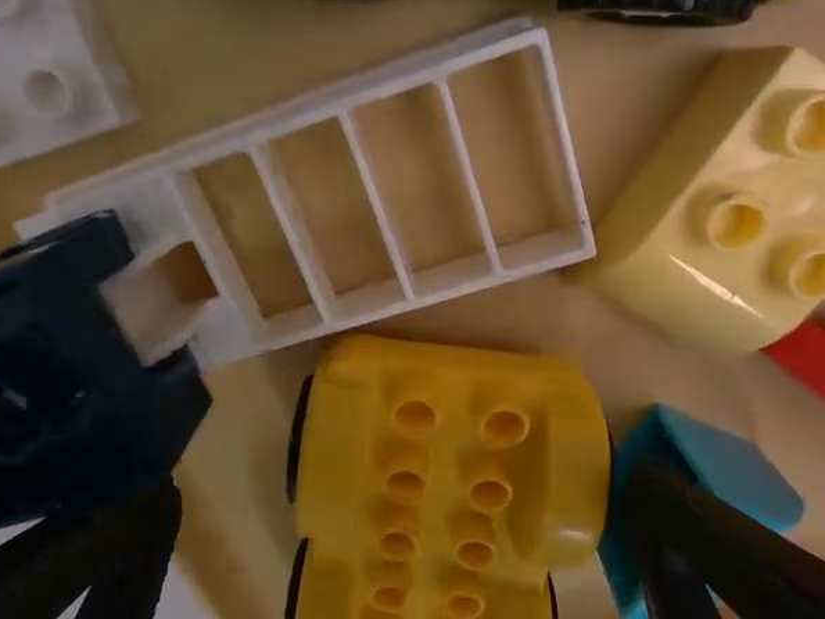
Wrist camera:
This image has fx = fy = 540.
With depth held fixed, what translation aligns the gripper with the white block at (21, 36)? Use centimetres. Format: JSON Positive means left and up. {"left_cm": 6.3, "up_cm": 7.1}
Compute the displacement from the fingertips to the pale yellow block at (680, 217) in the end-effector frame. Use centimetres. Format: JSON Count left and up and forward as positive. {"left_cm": -4.5, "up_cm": 4.6, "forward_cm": 1.2}
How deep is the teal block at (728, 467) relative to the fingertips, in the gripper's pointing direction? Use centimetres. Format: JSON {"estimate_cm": 1.3}
